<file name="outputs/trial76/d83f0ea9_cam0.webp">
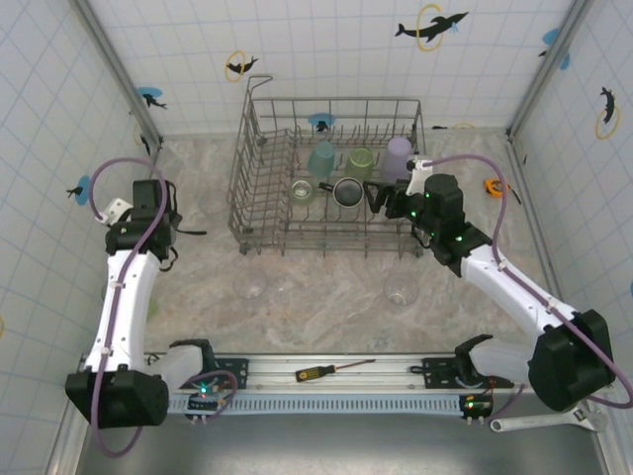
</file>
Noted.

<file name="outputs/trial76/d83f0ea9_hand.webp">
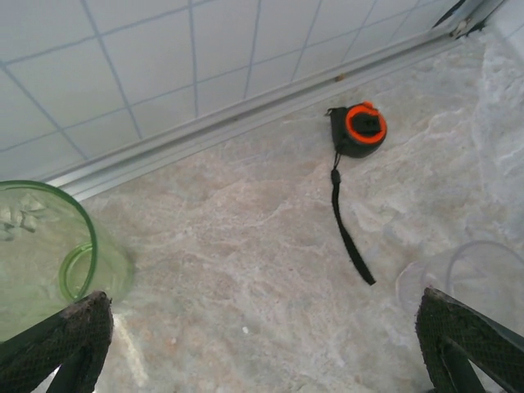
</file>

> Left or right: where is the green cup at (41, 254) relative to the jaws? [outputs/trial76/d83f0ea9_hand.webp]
The green cup at (41, 254) lies to the gripper's left.
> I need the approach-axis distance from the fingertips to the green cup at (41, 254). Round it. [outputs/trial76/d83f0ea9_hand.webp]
The axial distance from the jaws to the green cup at (41, 254) is 15 cm.
